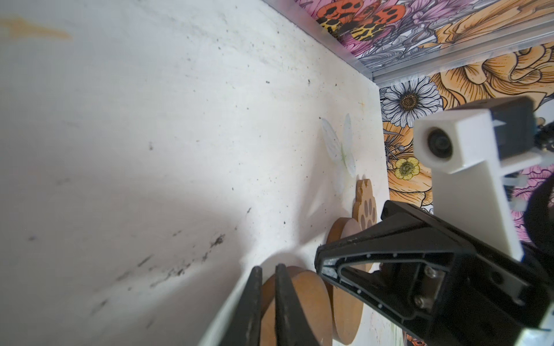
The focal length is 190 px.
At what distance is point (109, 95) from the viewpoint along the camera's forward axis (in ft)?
0.204

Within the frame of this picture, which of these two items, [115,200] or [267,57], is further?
[267,57]

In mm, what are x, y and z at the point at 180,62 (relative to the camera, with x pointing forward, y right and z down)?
(81, -37, -41)

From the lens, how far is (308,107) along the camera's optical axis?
0.172 metres

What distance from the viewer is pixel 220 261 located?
3.55 inches

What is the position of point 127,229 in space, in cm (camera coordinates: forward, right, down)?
(6.3, -4.7, 1.9)

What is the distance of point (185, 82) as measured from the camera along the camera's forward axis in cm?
8.2

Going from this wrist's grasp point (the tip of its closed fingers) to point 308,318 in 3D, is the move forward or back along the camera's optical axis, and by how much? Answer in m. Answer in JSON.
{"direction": "forward", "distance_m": 0.033}

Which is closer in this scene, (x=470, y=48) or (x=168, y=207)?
(x=168, y=207)

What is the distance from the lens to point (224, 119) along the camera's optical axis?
97 mm

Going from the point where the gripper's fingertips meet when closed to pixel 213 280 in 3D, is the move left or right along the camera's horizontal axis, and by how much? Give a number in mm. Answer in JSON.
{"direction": "left", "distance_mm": 24}

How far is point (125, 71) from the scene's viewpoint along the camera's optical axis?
0.216 ft

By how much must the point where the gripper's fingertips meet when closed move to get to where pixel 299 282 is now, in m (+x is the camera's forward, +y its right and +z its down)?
(0.027, 0.019, 0.016)

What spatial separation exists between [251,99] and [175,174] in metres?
0.061

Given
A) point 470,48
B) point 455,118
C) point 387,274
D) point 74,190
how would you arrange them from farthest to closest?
point 470,48, point 387,274, point 455,118, point 74,190

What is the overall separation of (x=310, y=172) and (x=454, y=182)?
96 millimetres

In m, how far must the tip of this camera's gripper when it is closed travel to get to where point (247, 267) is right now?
0.014

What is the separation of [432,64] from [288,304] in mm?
596

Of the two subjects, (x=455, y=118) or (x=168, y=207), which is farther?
(x=455, y=118)

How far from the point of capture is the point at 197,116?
0.086 m

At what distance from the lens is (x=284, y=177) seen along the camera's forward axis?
0.135 metres

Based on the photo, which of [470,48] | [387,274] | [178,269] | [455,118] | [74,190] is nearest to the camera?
[74,190]

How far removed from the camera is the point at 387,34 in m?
0.318

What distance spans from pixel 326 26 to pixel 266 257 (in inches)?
11.20

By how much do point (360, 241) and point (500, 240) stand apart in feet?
0.249

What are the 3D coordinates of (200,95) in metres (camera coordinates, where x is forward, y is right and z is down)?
(0.088, -0.031, -0.030)

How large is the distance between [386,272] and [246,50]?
0.175 meters
